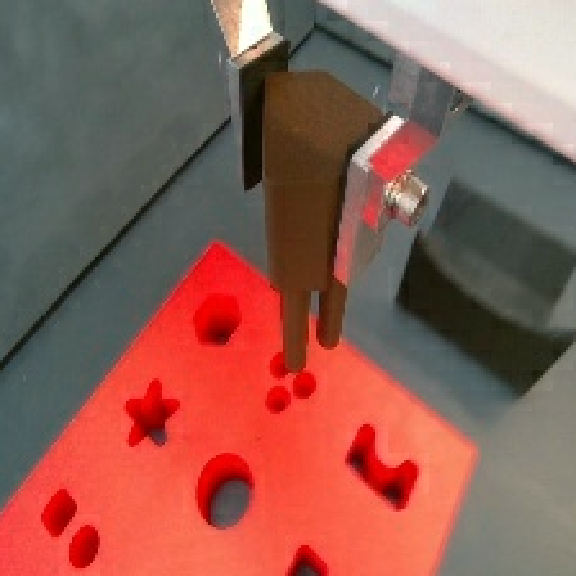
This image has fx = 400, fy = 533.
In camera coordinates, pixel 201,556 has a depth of 0.234 m.
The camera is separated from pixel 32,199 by 0.347 m.
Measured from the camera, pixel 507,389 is 0.332 m away.
